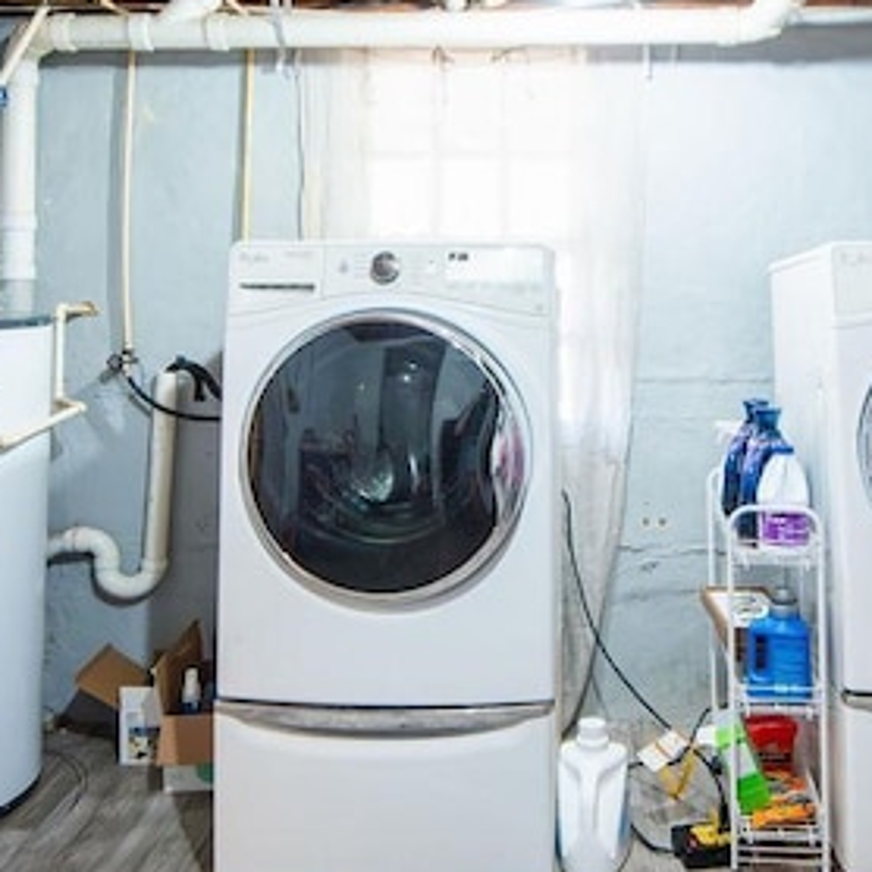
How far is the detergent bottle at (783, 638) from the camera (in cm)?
232.6
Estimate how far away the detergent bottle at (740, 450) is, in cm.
249.8
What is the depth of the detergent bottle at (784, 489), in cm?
226.6
